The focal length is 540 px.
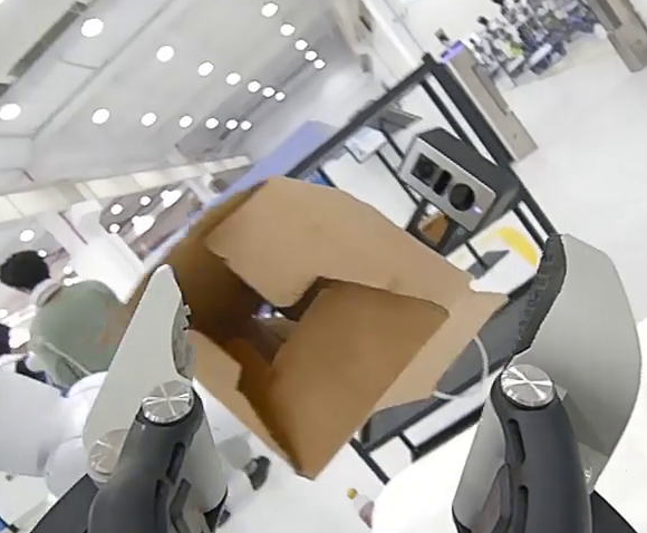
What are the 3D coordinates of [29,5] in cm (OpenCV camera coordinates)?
(-224.1, -194.2, 413.1)

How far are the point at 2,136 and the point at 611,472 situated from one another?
588.0cm

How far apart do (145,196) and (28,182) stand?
44.74 inches

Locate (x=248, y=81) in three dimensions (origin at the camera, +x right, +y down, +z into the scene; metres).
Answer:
(-0.913, -1.996, 6.031)

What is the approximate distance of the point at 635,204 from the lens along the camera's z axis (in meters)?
2.506

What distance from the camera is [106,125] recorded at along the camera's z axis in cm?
608.5

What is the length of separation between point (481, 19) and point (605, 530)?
6.153 m

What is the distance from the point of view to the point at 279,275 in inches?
7.78

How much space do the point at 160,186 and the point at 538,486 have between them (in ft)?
20.915

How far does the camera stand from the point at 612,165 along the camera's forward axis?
10.159ft

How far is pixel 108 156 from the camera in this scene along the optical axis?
245.33 inches

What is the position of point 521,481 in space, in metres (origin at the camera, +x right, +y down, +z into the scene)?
(0.027, 0.031, 0.075)

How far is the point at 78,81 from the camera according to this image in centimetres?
521.5

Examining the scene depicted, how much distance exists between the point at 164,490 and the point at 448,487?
1.822 feet

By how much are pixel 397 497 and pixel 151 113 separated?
6193 millimetres

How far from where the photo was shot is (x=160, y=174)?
619.8 centimetres

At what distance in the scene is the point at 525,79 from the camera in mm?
5443

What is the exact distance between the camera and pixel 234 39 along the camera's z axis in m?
5.998
